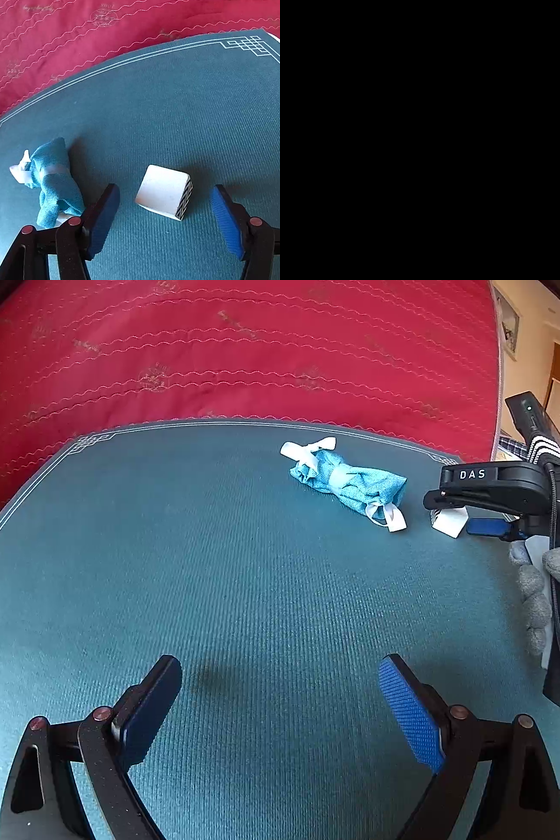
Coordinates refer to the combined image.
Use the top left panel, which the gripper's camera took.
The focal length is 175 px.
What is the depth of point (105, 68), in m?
0.28
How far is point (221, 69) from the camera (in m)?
0.21
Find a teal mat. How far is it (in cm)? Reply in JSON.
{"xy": [221, 119], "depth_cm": 16.9}
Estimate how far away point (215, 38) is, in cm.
26.5
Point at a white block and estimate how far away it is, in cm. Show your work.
Pixel: (164, 190)
Opposite edges: (157, 213), (172, 169)
Size in pixels = √((172 - 157)² + (213 - 169)²) = 46 px
Actual size ≈ 3.1 cm
Depth = focal length × actual size / size in pixels = 175 × 3.1 / 46 = 11.8 cm
